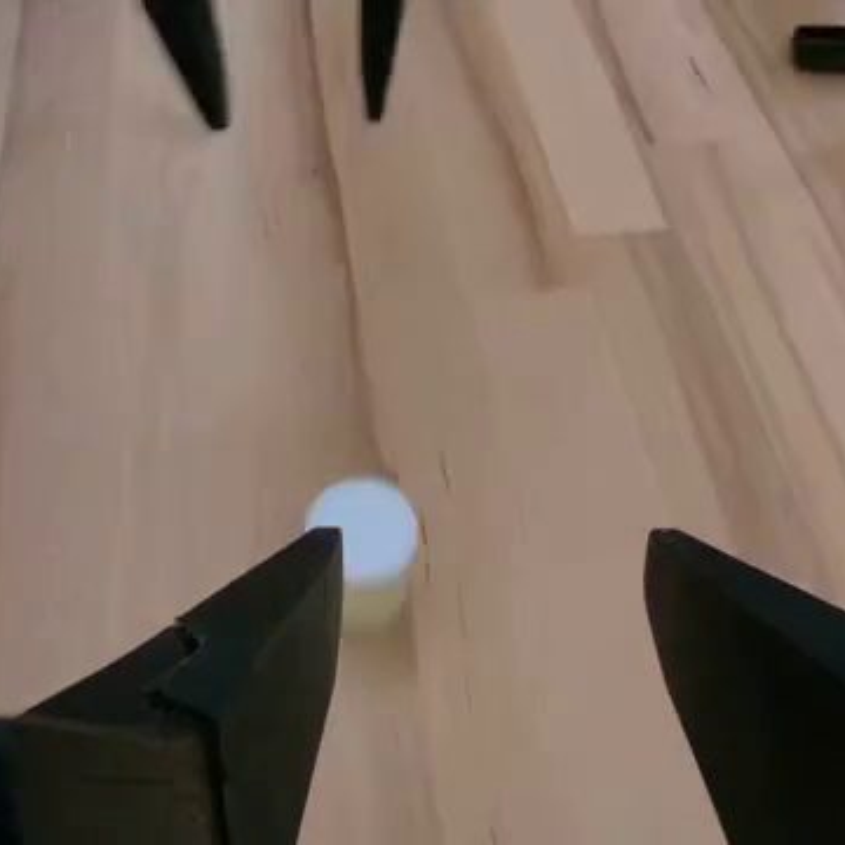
Compute the distance from the fingertips to the round white cap @ (360, 505).
8.5 centimeters

